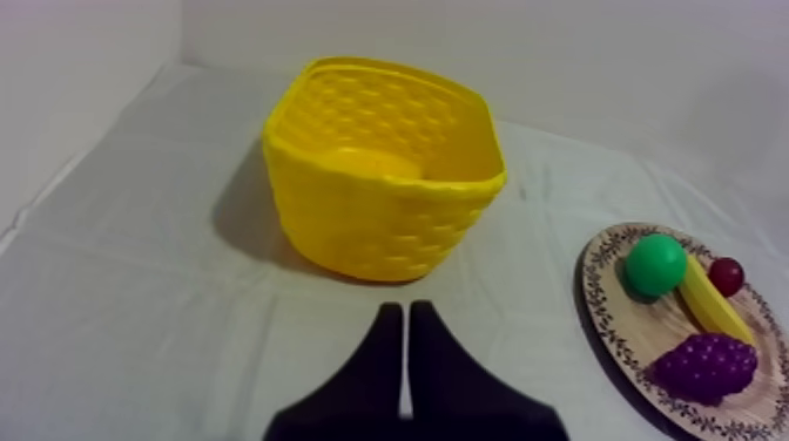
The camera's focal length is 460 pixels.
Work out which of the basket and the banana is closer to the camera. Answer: The basket.
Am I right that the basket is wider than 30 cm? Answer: No.
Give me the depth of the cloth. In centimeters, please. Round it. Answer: 32 cm.
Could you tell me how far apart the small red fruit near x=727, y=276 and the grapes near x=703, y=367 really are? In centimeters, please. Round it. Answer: 19 cm.
